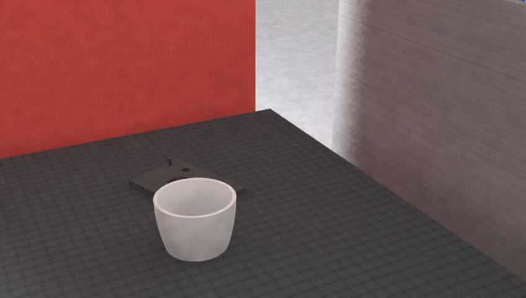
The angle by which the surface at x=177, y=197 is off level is 84 degrees.
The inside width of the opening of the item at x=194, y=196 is 10 centimeters.
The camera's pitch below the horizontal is 25 degrees.
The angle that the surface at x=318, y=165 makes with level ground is 0 degrees.
